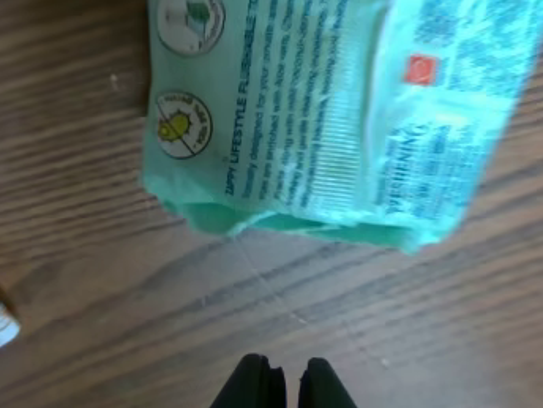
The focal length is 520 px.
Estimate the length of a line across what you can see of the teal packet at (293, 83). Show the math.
Actual size ≈ 6.8 cm
Edges: (153, 83), (524, 83)
Size in pixels = 524 - 153 = 371 px
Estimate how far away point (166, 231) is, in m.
0.146
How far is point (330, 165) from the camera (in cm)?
9.7
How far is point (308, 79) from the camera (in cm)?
8.9
